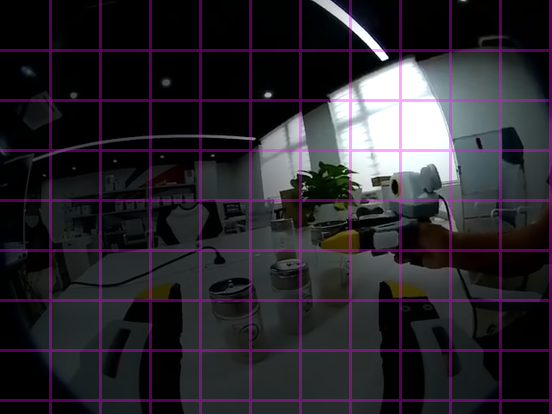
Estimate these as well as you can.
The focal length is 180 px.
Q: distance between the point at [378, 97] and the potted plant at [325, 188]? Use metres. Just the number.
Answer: 2.089
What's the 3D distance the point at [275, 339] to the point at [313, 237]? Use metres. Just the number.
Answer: 0.146
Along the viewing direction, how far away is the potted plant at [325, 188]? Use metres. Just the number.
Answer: 0.948
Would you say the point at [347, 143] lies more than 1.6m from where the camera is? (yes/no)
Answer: yes
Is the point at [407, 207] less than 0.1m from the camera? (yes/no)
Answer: no
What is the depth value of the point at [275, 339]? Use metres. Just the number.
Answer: 0.171
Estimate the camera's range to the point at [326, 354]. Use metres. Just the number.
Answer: 0.135
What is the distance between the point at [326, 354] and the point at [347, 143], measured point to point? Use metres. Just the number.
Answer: 2.798
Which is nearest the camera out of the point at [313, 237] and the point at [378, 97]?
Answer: point at [313, 237]
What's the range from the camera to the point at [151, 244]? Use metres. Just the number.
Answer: 2.606
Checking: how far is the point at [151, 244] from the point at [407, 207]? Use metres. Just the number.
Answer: 3.536
